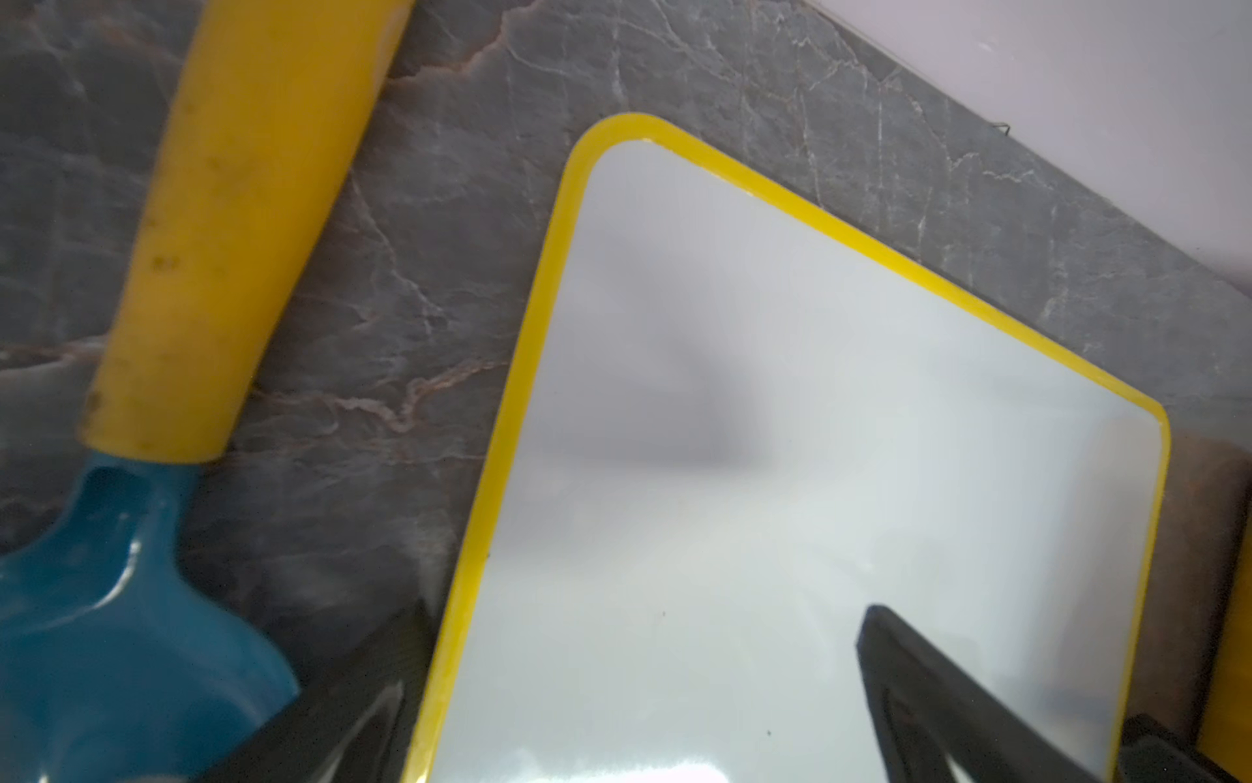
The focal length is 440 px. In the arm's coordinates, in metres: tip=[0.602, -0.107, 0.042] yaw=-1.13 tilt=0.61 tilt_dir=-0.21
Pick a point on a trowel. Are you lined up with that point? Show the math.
Trowel: pixel (165, 407)
Spot straight below the gripper: (608, 603)
Gap right in the picture: about -0.079 m
Gap up in the picture: about 0.047 m
Picture right, in the arm's axes = (cos(yaw), sin(yaw)) = (cos(-1.13), sin(-1.13)) = (0.427, -0.904)
Picture up, in the arm's axes = (-sin(yaw), cos(yaw)) = (0.904, 0.427)
Move = gap right * picture right + gap up * picture up = -0.079 * (0.427, -0.904) + 0.047 * (0.904, 0.427) = (0.009, 0.091) m
New position = tip + move = (0.602, -0.107) + (0.009, 0.091) = (0.611, -0.016) m
Distance to move = sqrt(0.009^2 + 0.091^2) = 0.091 m
Lined up (within 0.02 m)? 0.091 >= 0.02, so no
